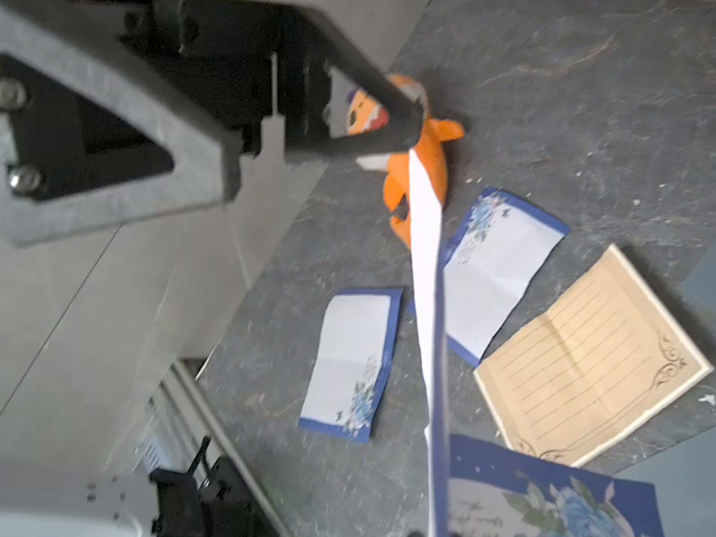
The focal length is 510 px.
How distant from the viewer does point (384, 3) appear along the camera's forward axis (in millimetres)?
816

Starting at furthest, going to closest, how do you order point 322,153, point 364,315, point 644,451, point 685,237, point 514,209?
point 364,315, point 514,209, point 685,237, point 644,451, point 322,153

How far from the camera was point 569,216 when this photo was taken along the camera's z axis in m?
0.499

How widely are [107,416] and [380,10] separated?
2.381ft

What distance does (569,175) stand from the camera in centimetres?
51.6

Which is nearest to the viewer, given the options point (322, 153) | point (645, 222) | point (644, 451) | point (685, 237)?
point (322, 153)

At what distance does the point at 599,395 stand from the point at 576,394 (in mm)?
21

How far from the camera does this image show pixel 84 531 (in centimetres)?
47.5

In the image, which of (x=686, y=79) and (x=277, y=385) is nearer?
(x=686, y=79)

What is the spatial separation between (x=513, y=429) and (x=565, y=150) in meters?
0.286

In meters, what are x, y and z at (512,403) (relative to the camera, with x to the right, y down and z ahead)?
(0.151, 0.122, 0.469)

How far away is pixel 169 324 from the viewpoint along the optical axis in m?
0.841

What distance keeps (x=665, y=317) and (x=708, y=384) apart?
0.059m

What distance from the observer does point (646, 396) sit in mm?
387

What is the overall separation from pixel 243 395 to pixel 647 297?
21.11 inches

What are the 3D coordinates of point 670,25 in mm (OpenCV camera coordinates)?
(339, -247, 496)

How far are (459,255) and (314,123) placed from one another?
371mm

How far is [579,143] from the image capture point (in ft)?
1.708

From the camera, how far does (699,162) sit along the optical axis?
1.403 ft

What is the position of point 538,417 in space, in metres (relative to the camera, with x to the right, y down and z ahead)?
(0.169, 0.129, 0.448)

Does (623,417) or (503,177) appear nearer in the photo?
(623,417)

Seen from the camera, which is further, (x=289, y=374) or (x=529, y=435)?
(x=289, y=374)

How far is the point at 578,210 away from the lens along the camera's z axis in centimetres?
49.5
